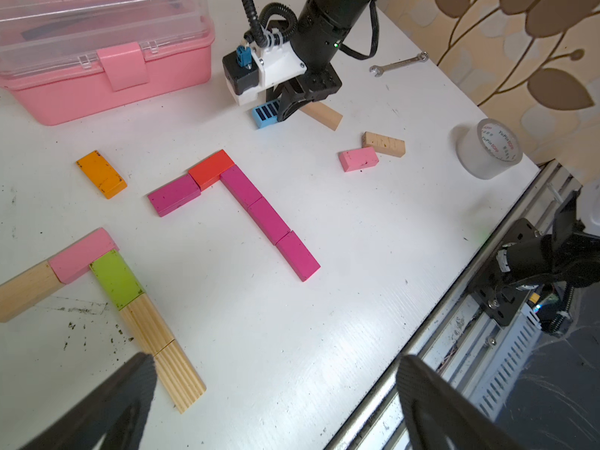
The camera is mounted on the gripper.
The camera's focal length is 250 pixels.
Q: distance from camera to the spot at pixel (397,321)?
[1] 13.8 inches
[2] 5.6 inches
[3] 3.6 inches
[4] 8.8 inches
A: 1
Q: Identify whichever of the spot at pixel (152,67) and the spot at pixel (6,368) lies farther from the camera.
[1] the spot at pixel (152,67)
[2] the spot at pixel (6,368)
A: 1
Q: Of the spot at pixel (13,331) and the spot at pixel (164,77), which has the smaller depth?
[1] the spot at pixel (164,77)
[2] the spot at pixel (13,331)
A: 2
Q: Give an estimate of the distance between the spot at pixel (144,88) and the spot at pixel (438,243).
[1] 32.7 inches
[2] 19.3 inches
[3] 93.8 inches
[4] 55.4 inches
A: 2
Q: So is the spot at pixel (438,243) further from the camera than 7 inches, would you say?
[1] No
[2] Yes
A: 2
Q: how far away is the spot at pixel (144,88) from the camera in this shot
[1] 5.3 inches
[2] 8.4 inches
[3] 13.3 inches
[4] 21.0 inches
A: 3
